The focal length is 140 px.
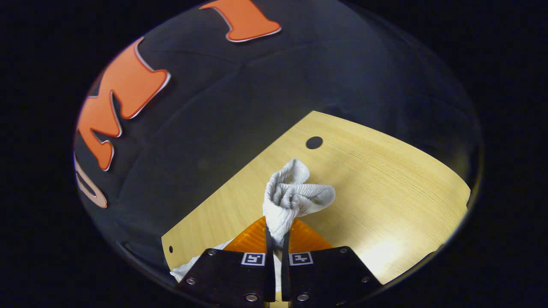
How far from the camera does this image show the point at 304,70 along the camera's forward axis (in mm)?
420

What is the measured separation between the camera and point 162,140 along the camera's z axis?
0.306m

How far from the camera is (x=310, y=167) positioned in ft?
1.045

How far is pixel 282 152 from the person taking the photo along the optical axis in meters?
0.407

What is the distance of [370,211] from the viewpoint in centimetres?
18.0

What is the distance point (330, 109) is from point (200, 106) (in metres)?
0.530

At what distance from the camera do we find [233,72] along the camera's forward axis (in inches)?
12.78

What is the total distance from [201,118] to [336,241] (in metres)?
0.468

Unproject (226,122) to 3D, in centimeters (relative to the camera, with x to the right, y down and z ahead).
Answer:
(-14.8, -12.3, 39.1)

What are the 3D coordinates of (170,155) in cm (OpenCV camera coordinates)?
(-32.4, -0.7, 33.4)

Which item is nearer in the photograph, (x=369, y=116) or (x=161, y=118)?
(x=161, y=118)

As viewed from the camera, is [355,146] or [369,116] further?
[369,116]

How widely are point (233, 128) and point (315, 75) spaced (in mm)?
404

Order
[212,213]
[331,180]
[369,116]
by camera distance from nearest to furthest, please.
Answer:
1. [331,180]
2. [212,213]
3. [369,116]

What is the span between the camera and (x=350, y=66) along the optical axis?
40.7 cm

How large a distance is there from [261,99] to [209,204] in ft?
1.421

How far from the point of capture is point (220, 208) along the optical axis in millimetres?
354

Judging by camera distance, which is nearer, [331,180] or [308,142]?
[331,180]

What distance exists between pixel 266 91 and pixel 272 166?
28.5 cm

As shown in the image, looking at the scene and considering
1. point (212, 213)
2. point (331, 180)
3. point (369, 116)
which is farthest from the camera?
point (369, 116)

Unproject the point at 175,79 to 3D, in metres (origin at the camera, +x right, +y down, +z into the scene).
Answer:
(-0.279, -0.247, 0.245)

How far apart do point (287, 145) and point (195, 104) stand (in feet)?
1.053

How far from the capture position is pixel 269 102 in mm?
434
